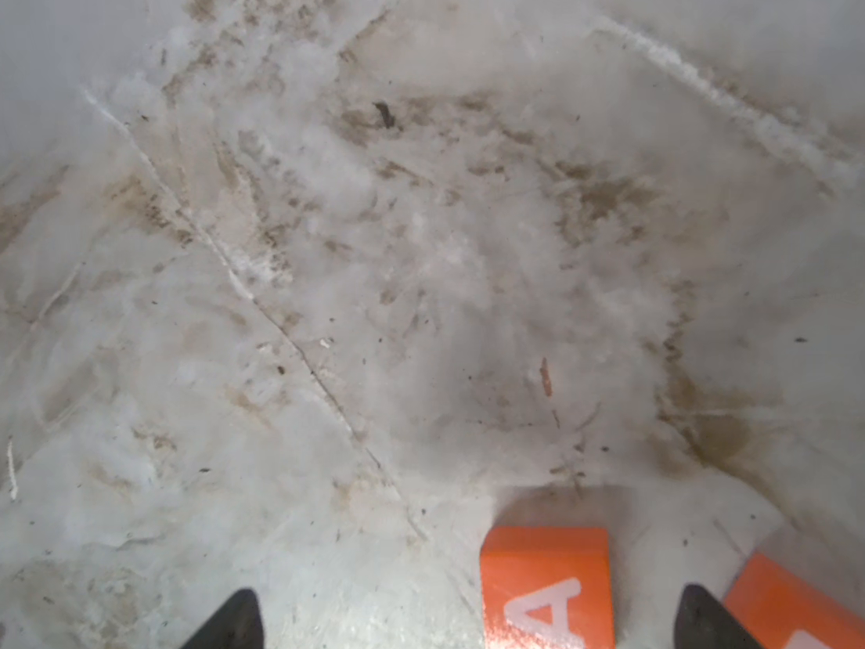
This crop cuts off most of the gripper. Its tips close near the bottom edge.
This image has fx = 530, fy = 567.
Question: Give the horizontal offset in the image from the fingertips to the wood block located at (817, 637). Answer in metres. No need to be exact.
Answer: 0.07 metres right

